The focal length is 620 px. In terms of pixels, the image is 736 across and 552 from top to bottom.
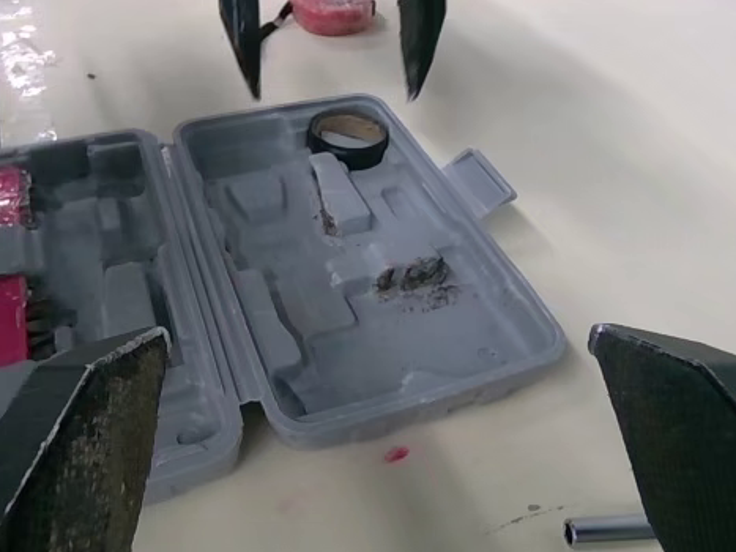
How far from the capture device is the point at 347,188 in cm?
31.0

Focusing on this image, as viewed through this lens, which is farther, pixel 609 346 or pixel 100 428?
pixel 609 346

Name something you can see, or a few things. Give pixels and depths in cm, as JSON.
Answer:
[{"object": "tape roll", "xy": [350, 153], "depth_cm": 32.4}, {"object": "red tape measure", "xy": [331, 7], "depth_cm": 45.3}]

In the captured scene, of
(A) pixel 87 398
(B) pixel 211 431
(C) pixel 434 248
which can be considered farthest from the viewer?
(C) pixel 434 248

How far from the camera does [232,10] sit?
291 mm

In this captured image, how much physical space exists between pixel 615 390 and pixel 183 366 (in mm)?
169

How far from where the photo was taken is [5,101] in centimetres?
36.3

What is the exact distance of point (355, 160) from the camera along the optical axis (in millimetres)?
326

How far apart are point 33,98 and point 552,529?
0.374 metres

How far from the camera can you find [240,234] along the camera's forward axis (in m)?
0.291

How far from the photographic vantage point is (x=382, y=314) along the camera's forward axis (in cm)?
26.5

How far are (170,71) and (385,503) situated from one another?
0.328m

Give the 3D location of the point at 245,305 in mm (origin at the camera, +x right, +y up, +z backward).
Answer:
(-51, -12, -248)

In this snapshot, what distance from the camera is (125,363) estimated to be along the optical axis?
0.255 feet

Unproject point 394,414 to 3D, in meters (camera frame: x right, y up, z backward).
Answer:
(0.009, -0.049, -0.217)

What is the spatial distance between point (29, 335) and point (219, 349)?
72 mm

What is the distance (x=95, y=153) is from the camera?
0.296 meters

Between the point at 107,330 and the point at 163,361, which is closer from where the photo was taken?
the point at 163,361
